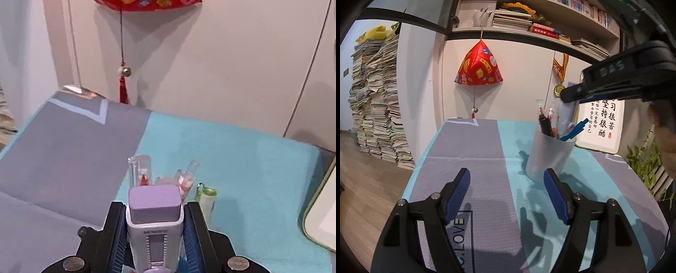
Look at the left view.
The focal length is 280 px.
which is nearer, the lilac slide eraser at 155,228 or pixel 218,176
the lilac slide eraser at 155,228
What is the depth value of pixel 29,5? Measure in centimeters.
about 51.0 cm
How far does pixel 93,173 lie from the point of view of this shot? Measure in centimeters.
about 32.7 cm
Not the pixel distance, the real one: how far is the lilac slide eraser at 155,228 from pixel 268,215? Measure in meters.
about 0.230 m
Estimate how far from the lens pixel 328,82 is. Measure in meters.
about 0.498 m
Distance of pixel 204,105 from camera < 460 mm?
no
